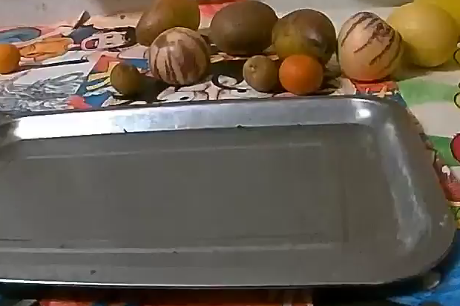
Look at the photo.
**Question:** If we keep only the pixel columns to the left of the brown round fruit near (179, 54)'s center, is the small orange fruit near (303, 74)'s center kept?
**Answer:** no

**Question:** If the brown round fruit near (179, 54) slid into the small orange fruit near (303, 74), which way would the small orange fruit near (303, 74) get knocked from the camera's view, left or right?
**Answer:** right

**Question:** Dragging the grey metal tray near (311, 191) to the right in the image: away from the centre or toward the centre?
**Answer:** away from the centre

